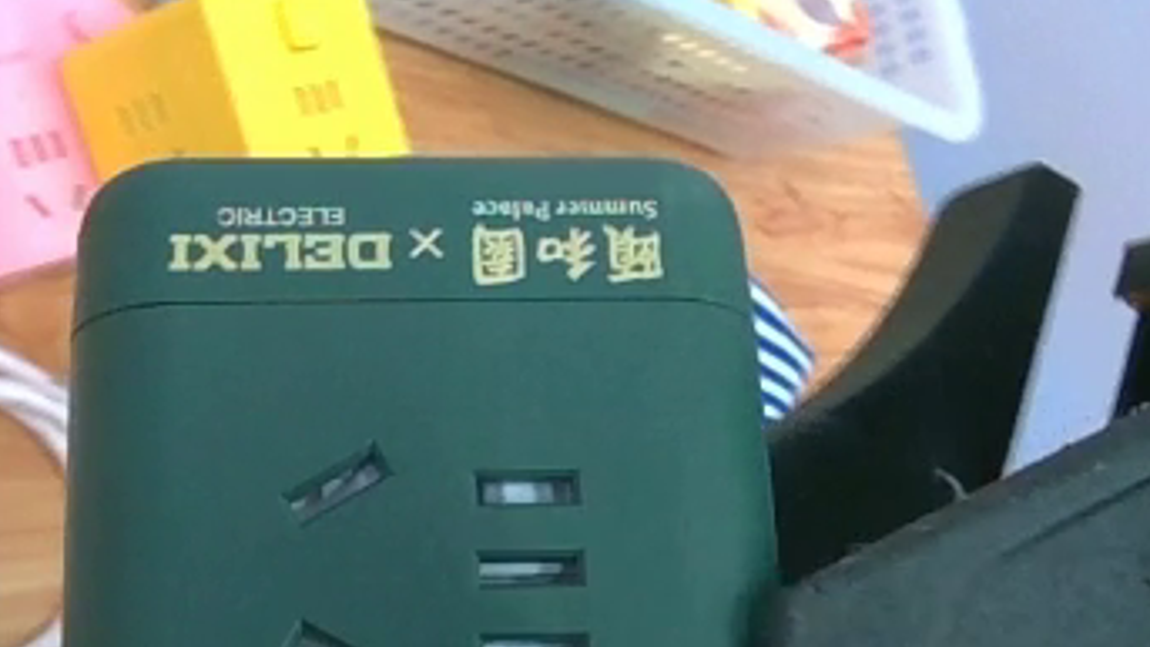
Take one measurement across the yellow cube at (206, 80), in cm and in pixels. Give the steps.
Real span ≈ 8.2 cm
Edge pixels: (72, 98), (381, 58)
Apparent span = √((381 - 72)² + (98 - 58)²) = 312 px
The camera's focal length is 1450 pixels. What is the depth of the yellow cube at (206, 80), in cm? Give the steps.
Depth = focal length · real span / apparent span = 1450 · 8.2 / 312 = 38.1 cm
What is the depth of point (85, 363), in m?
0.114
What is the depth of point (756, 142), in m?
0.649
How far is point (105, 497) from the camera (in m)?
0.110
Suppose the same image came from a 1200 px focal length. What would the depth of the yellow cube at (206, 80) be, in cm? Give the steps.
Depth = focal length · real span / apparent span = 1200 · 8.2 / 312 = 31.5 cm
